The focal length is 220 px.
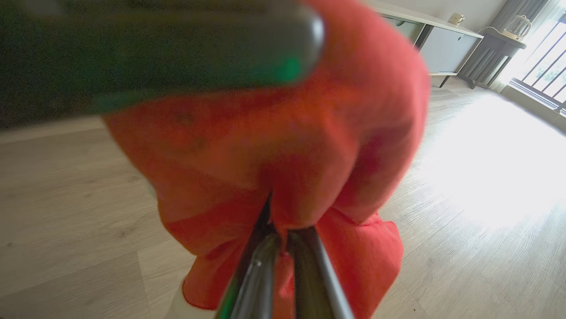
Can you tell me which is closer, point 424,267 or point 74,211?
point 74,211

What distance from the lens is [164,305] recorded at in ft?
1.578

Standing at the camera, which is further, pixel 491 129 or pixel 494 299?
pixel 491 129

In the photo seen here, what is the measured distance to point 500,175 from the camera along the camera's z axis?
1223 millimetres

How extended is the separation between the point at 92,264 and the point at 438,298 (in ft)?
3.105

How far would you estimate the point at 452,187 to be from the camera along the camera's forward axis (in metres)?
1.036

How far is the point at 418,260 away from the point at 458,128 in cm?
130.0

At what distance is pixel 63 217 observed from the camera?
1.890 feet

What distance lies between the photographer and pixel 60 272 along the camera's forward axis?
48.7 centimetres

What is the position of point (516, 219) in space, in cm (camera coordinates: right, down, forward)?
(108.9, 28.2, 97.2)

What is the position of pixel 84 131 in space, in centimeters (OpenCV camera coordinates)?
(-74.7, -10.3, 80.6)

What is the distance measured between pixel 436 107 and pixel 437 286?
5.034 feet

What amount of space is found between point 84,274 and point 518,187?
1912 millimetres

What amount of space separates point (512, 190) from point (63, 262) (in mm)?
1884

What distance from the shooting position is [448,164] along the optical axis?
3.849 ft

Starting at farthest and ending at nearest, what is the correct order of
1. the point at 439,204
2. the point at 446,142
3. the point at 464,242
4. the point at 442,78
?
1. the point at 442,78
2. the point at 446,142
3. the point at 439,204
4. the point at 464,242

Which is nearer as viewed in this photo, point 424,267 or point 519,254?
point 424,267

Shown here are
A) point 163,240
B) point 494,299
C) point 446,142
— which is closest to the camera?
point 163,240

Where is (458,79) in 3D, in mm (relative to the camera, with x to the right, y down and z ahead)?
(2105, -937, 2551)

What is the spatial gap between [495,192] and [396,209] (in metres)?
0.687

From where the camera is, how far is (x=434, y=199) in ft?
3.101

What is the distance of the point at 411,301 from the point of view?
2.004 feet

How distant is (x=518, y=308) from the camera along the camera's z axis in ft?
2.161
